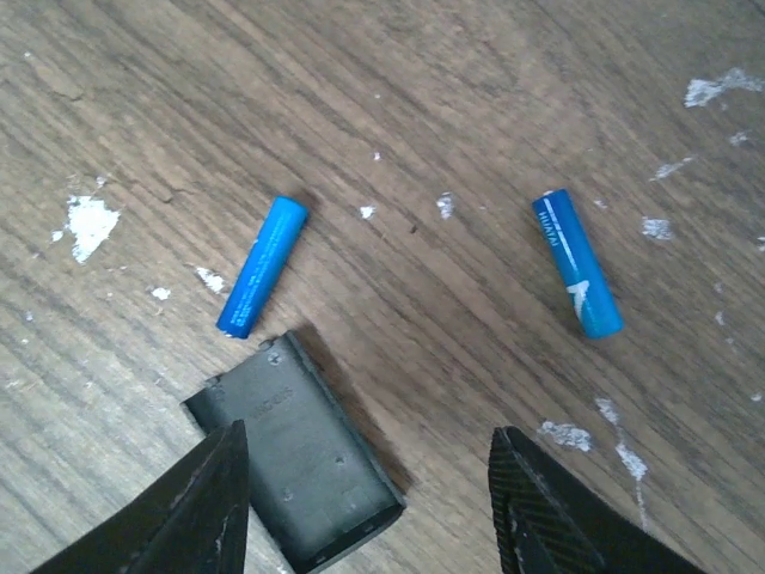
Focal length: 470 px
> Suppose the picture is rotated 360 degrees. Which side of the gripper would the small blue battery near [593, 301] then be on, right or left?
right
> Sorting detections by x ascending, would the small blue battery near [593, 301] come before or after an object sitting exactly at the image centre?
after
